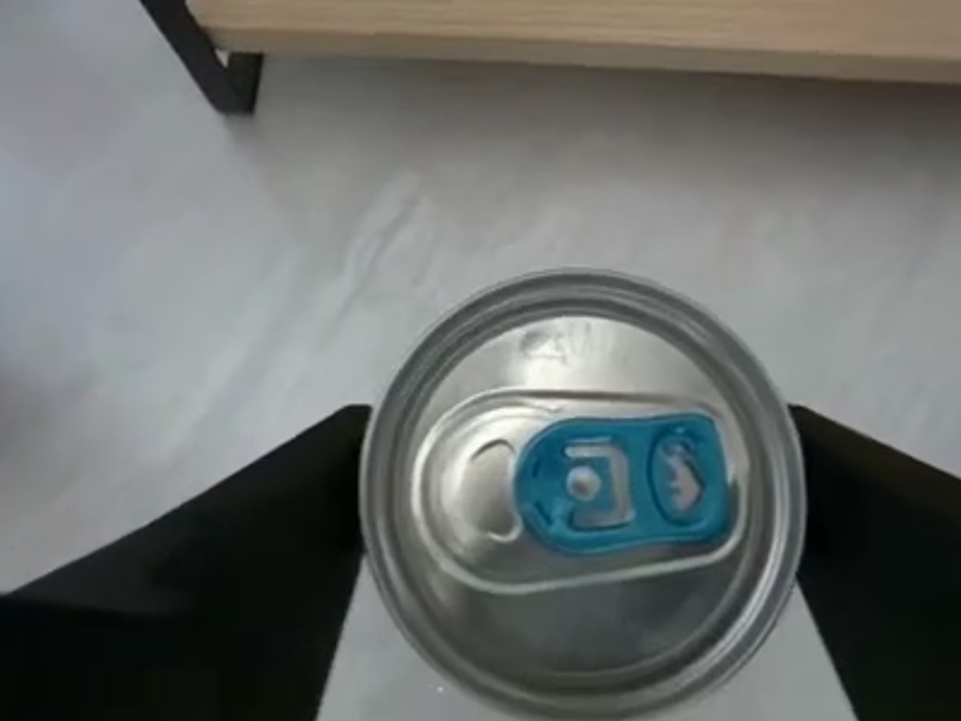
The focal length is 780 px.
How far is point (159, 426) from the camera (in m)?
0.23
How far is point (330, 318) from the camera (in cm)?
23.4
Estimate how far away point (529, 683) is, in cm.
8.1
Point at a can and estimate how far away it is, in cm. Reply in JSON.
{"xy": [587, 505], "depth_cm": 8.4}
